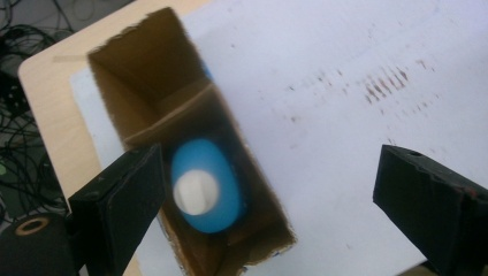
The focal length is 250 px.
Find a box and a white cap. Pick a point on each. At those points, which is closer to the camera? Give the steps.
Box: pixel (158, 58), depth: about 30.2 cm
White cap: pixel (196, 189), depth: about 17.4 cm
Depths: 17.4 < 30.2
Closer to the camera: white cap
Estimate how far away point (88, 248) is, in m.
0.064
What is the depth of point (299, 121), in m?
0.381
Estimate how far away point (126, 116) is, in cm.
25.5
